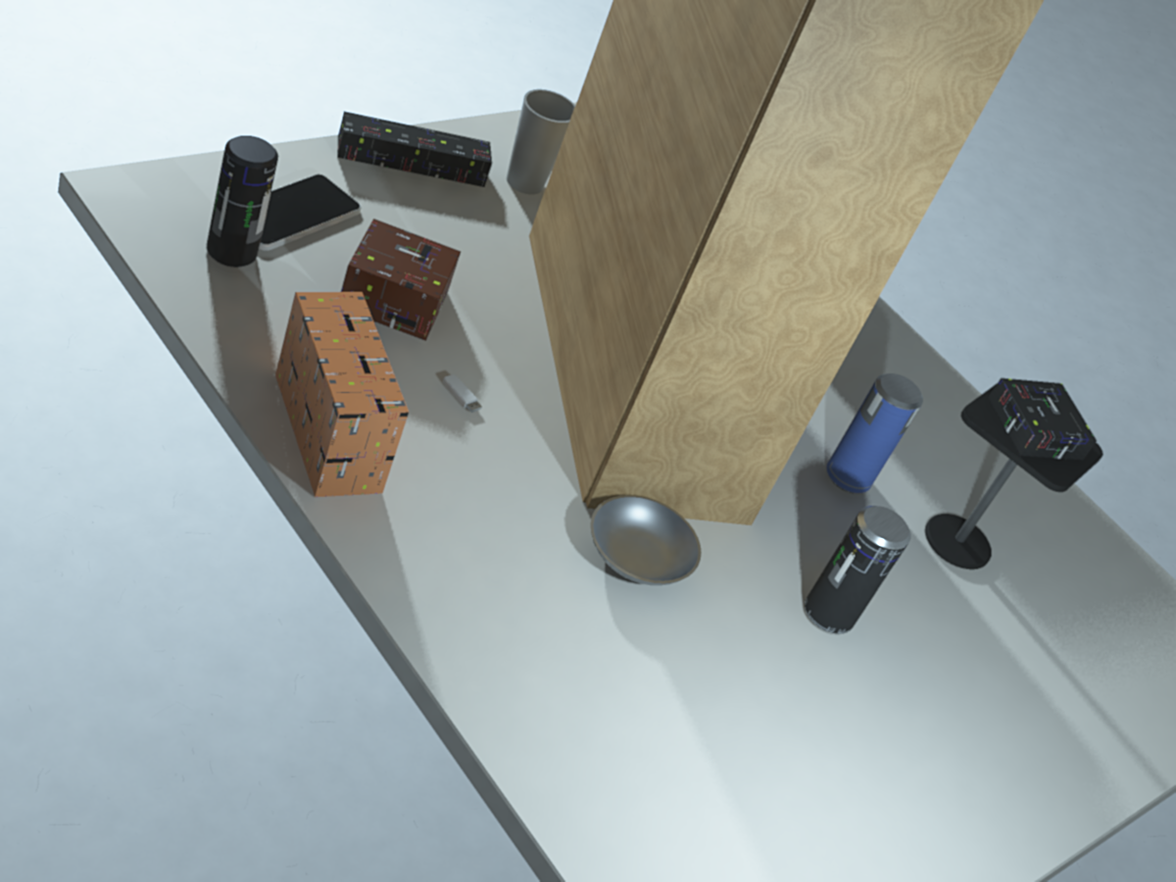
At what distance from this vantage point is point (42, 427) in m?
2.53

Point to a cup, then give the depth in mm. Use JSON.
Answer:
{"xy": [538, 139], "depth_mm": 1847}

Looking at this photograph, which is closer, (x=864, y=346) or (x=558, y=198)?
(x=558, y=198)

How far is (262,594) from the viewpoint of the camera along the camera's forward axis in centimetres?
242.8

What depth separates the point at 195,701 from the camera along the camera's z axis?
7.398 ft

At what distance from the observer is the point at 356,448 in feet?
4.65

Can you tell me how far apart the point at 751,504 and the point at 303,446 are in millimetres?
445

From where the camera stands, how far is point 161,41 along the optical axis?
3413 millimetres

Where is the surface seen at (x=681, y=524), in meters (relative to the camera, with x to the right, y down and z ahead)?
(0.091, 0.081, 1.539)

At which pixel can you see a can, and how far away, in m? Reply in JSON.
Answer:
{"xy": [857, 569], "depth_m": 1.468}

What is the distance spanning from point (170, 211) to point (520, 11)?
8.189 feet

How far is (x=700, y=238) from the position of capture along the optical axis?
133.9cm

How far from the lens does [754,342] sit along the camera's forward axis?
1.42 metres

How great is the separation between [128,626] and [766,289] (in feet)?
4.29

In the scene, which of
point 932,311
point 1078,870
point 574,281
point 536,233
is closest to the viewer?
point 574,281

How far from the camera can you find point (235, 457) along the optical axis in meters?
2.62

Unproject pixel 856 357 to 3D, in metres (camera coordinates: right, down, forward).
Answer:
(0.317, -0.099, 1.876)

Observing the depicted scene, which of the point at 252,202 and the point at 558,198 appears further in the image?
the point at 558,198

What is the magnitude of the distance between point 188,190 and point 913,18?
846 millimetres
